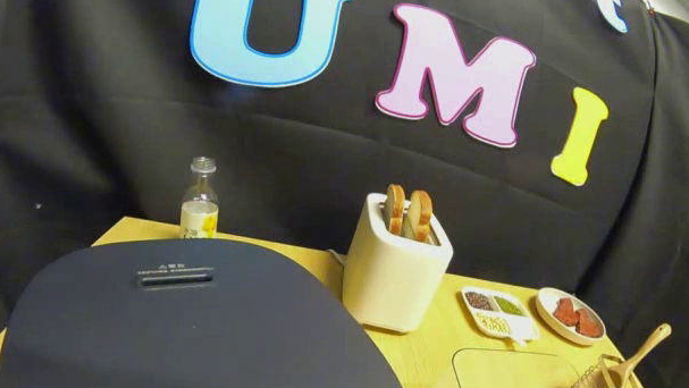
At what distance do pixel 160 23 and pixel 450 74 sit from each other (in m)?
0.595

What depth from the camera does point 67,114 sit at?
1.920 ft

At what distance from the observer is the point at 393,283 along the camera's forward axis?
1.587 ft

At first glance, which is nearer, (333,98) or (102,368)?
(102,368)

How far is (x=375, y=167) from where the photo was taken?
75.9 cm

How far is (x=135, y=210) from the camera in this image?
0.671 metres

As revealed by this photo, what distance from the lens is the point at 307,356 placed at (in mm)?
161

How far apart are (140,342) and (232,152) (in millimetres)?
589

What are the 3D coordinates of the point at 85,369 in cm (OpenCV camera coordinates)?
(-11.5, 8.7, 11.4)

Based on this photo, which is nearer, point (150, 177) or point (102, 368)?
point (102, 368)

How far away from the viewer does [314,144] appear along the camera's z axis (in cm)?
72.2

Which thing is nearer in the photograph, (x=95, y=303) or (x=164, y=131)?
(x=95, y=303)

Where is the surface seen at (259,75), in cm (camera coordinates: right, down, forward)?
(-15.0, -26.9, 66.6)

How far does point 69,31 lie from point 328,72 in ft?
1.831

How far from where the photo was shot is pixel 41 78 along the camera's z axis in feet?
1.796

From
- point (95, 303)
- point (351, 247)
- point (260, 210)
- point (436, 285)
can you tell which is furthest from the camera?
point (260, 210)

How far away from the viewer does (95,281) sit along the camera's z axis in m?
0.168

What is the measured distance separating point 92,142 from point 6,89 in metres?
0.292

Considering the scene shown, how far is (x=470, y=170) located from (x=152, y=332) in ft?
2.521

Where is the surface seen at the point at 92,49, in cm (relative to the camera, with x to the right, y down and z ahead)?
(-47.8, -37.8, 56.6)

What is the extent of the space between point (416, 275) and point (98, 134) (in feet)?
2.182

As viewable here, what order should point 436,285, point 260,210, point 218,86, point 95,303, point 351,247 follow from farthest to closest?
1. point 260,210
2. point 218,86
3. point 351,247
4. point 436,285
5. point 95,303

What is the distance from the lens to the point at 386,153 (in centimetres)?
75.6
